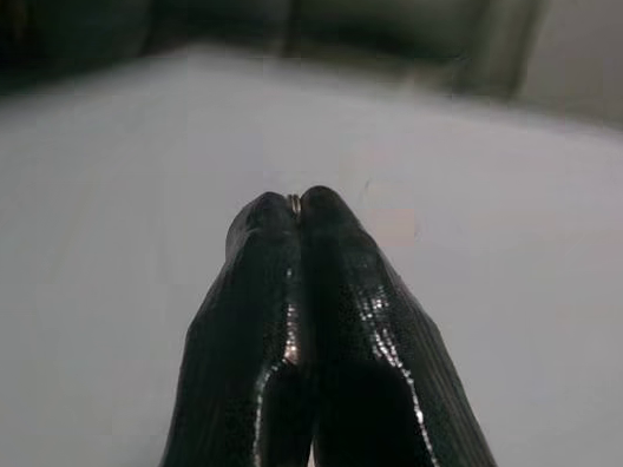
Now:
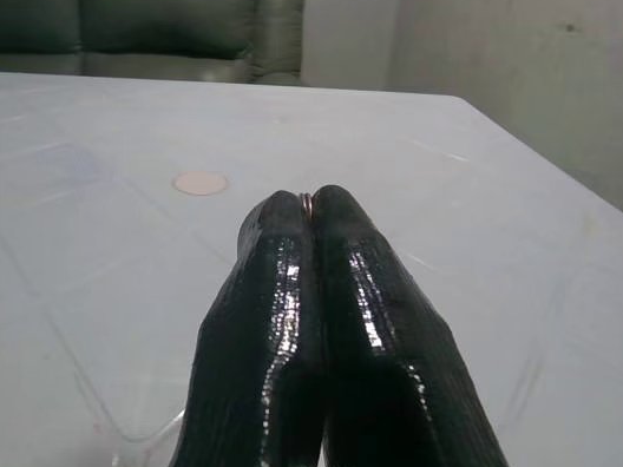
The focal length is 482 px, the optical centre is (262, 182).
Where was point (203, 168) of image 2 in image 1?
[392, 211]
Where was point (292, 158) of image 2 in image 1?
[510, 222]
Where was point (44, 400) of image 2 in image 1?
out of view
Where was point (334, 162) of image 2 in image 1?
[571, 241]
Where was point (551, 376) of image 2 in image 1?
out of view
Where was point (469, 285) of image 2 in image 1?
out of view
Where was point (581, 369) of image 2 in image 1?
out of view
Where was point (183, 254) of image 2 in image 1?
hidden
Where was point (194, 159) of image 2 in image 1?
[382, 197]
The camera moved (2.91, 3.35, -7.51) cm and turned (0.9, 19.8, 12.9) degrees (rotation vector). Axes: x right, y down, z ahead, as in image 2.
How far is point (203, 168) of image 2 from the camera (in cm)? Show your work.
In image 1: (392, 211)
Lens distortion: small
With the camera's turn undone = (392, 211) rotated by (-0.9, -19.8, -12.9) degrees = (228, 207)
Shift in y = 207 - 168 = 39 px
Pixels from centre = 207 - 182 = 25 px
Depth = (focal length · move down - pixels from centre · move ahead) / shift = (482 · 3.35 - 25 · (-7.51)) / 39 = (1614.7 - (-187.75)) / 39 = 1802.45 / 39 = 46.2 cm
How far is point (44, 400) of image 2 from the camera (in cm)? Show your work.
In image 1: out of view, so can't triangulate
Estimated depth ≈ 20.7 cm
